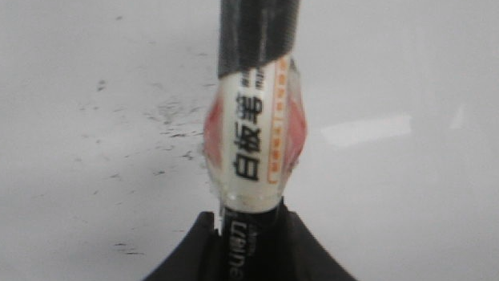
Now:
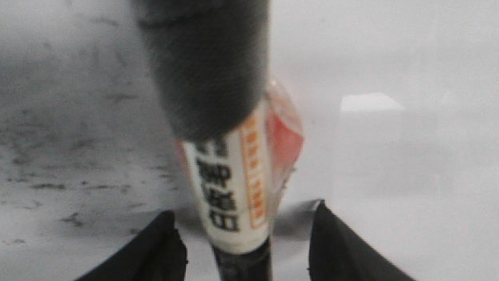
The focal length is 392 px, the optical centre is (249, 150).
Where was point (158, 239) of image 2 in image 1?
on the gripper
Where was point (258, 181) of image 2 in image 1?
moved
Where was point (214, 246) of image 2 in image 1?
on the gripper
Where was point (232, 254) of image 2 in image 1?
moved
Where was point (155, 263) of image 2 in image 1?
on the gripper
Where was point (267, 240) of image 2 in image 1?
on the gripper
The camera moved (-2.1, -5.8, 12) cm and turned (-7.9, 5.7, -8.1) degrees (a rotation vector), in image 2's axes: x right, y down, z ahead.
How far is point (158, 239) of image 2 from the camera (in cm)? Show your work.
Same point in image 1: it moves with the camera, so can't triangulate
Depth: about 9.7 cm
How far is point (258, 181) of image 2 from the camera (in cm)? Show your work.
Same point in image 1: it moved, so can't triangulate
Depth: about 8.5 cm
